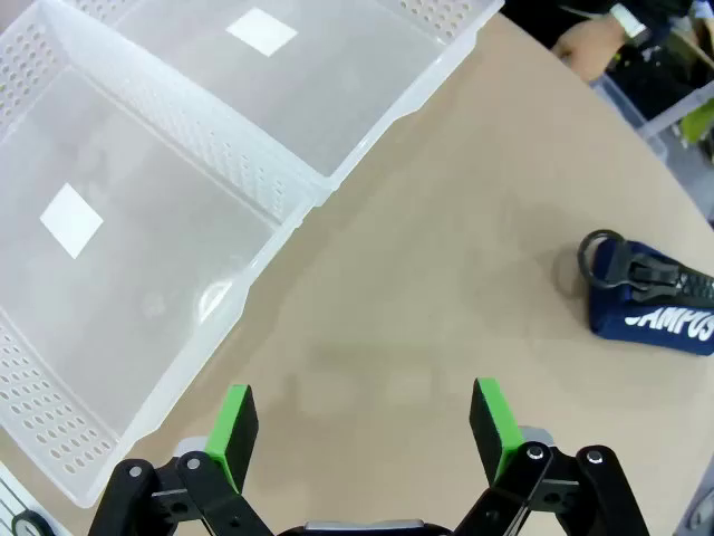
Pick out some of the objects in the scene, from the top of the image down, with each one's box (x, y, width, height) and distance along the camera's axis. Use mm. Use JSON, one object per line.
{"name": "white plastic basket", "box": [0, 0, 313, 507], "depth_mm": 248}
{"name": "white plastic basket", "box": [67, 0, 436, 204], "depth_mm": 284}

